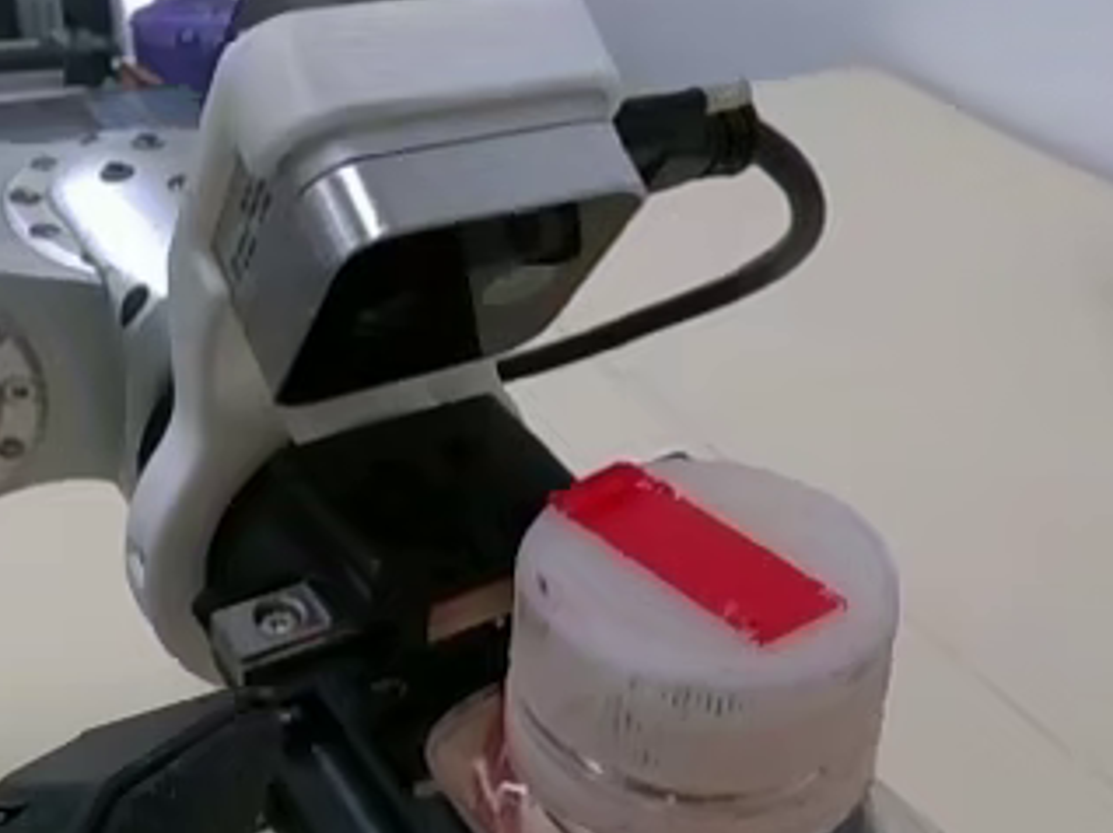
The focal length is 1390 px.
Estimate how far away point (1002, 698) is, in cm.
41.3
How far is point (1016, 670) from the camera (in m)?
0.422
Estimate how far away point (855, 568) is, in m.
0.147
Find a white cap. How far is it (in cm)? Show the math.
Position in the image: (677, 740)
Edges: (516, 639), (888, 685)
Apparent size = sqrt((888 - 516)^2 + (685 - 639)^2) = 375 px
Physical size: about 3.8 cm
Distance = focal length * physical size / apparent size = 1390 * 3.8 / 375 = 14.1 cm
